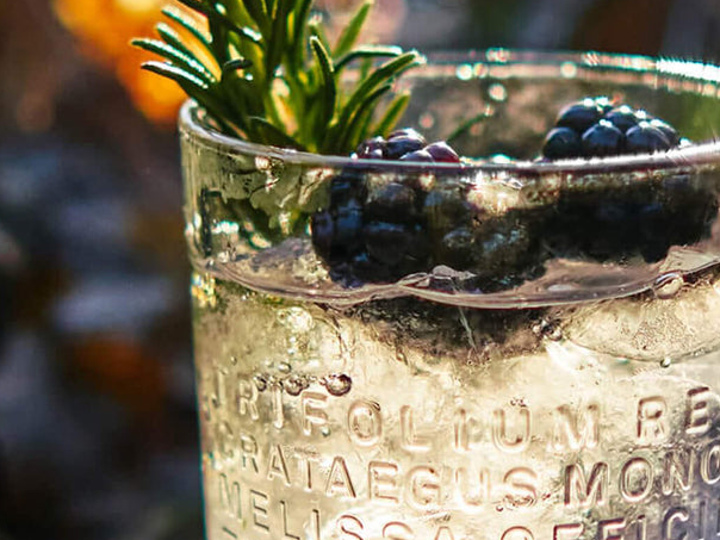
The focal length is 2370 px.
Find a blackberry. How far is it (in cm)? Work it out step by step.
Location: (416, 223)
Edges: (324, 203), (537, 248)
Span in pixels = √((537 - 324)² + (248 - 203)²) = 218 px
True span ≈ 2.4 cm
Depth = focal length · true span / span in pixels = 2370 · 2.4 / 218 = 26.1 cm
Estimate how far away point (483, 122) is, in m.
0.32
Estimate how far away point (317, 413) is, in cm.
27.6
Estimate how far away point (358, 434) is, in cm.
27.5
